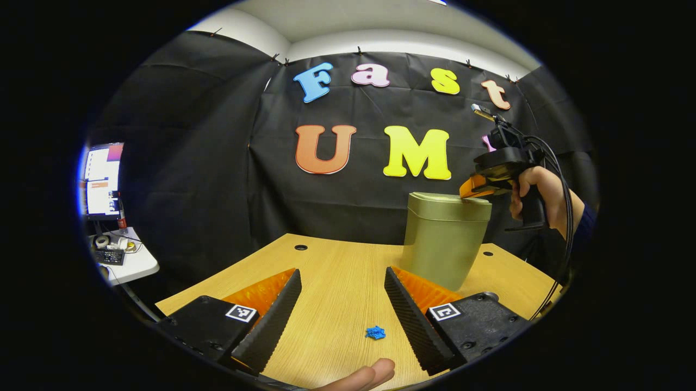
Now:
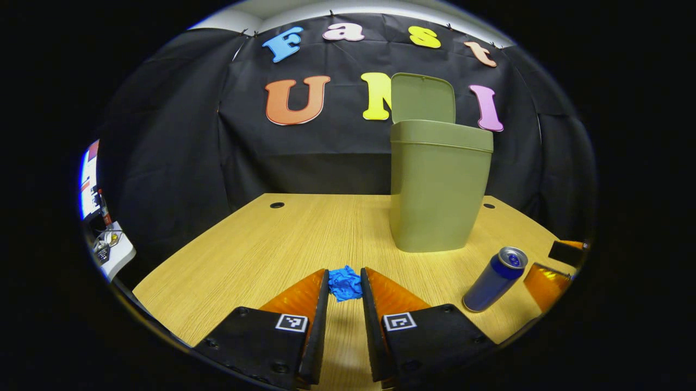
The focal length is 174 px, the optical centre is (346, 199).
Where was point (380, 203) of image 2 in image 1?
[393, 254]
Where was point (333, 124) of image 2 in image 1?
[356, 178]
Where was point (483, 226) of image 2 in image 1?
[479, 273]
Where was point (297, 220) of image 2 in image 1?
[320, 265]
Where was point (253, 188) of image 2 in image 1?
[277, 227]
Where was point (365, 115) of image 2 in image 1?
[385, 171]
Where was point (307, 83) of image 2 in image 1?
[335, 132]
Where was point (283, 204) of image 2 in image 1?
[306, 247]
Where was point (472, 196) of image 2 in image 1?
[468, 258]
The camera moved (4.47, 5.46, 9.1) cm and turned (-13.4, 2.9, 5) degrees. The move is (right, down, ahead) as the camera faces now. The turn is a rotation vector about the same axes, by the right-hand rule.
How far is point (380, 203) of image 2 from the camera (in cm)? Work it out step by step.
Same point in image 1: (393, 254)
Lens distortion: too large to triangulate
Estimated depth ≈ 59.9 cm
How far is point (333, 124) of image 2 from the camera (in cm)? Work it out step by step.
Same point in image 1: (356, 178)
Lens distortion: too large to triangulate
Estimated depth ≈ 66.7 cm
